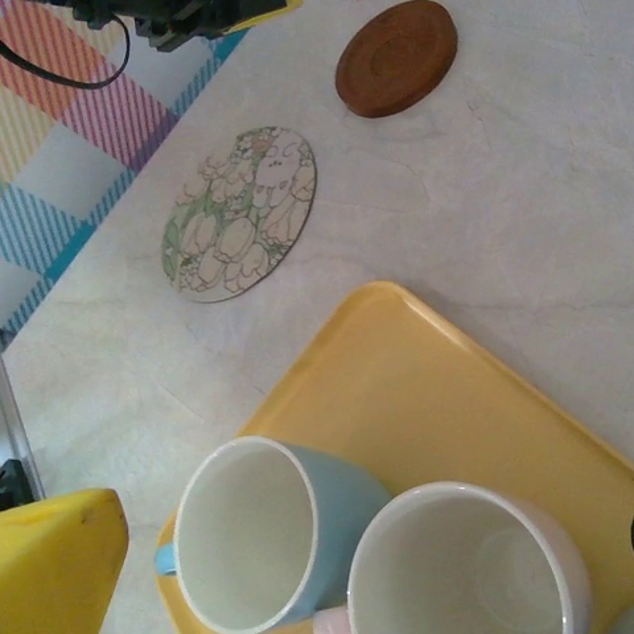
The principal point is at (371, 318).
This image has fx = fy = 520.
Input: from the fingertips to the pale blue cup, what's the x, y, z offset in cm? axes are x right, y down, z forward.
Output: -5.7, 7.8, 19.9
